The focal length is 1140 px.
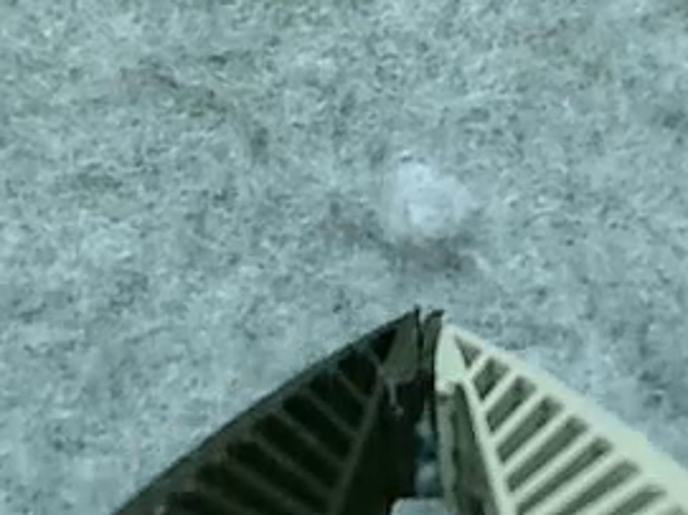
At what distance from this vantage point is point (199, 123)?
5.54 inches

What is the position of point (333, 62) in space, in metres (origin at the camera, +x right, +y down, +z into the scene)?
(-0.001, -0.024, 0.138)

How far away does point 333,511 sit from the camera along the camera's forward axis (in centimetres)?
10.2

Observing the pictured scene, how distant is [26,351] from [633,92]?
0.079 metres

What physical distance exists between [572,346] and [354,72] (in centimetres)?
4.2

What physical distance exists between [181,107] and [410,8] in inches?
1.18

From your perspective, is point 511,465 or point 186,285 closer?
point 511,465

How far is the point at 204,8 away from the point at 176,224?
0.086 ft

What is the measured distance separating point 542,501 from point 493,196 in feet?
0.151

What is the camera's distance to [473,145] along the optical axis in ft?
0.443

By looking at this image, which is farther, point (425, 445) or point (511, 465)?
point (425, 445)

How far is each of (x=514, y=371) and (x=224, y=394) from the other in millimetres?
41

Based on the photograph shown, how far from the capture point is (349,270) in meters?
0.138

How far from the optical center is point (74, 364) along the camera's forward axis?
0.471 ft

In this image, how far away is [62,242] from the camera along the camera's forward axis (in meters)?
0.144

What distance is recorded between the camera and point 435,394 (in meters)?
0.124

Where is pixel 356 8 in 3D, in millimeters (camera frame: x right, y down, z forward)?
(1, -30, 137)

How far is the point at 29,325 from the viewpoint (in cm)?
14.4

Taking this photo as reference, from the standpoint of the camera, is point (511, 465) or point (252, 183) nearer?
point (511, 465)

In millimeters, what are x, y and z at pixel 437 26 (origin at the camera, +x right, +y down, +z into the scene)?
(11, -28, 136)

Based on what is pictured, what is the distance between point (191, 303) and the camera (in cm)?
14.1
